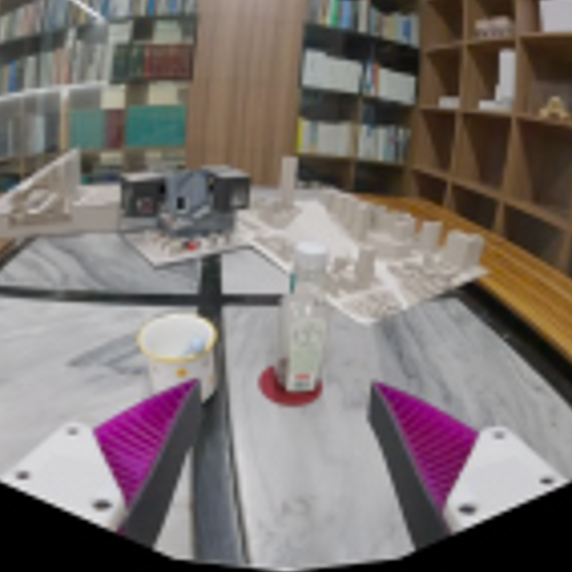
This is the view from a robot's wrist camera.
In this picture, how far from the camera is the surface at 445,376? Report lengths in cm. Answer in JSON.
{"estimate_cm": 51.8}
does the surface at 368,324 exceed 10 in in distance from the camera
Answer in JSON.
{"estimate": true}
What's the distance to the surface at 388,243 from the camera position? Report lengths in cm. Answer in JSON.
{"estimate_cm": 95.8}
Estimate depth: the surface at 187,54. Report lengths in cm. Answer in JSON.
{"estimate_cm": 193.2}
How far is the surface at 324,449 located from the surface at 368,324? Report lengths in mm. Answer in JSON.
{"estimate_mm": 310}
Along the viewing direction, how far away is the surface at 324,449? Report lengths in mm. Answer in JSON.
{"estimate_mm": 390}
